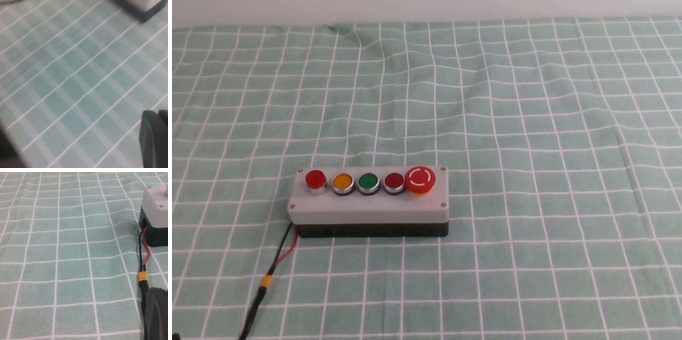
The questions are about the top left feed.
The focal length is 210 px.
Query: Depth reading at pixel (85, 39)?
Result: The photo places pixel (85, 39) at a depth of 350 millimetres.
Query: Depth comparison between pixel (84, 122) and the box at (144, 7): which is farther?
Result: Between pixel (84, 122) and the box at (144, 7), the one lying at greater depth is the box at (144, 7).
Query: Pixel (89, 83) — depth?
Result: Pixel (89, 83) appears at a camera distance of 313 millimetres.
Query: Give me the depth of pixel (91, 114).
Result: The distance between the lens and pixel (91, 114) is 292 millimetres.
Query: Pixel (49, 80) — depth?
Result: The photo places pixel (49, 80) at a depth of 319 millimetres.
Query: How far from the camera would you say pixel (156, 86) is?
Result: Pixel (156, 86) lies at roughly 308 millimetres from the camera.
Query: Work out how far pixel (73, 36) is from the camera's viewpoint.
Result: The depth of pixel (73, 36) is 353 millimetres.
